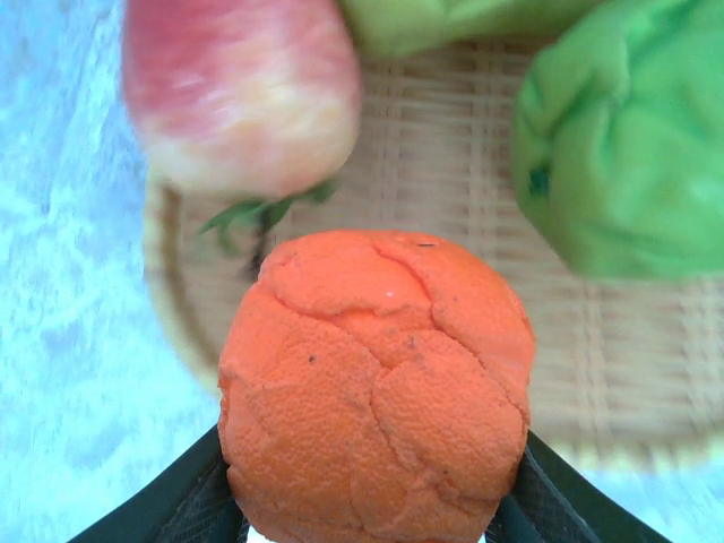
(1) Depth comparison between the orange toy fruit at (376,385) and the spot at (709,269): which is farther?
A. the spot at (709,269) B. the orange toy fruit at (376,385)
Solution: A. the spot at (709,269)
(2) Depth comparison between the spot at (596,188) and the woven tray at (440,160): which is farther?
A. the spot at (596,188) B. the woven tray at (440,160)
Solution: B. the woven tray at (440,160)
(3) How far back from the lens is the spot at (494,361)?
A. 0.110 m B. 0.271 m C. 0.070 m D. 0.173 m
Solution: C. 0.070 m
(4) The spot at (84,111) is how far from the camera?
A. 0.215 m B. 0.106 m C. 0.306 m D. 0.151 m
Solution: D. 0.151 m
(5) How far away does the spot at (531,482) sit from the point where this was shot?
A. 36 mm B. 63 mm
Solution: B. 63 mm
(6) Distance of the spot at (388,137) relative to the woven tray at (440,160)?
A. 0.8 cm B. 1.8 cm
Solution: B. 1.8 cm
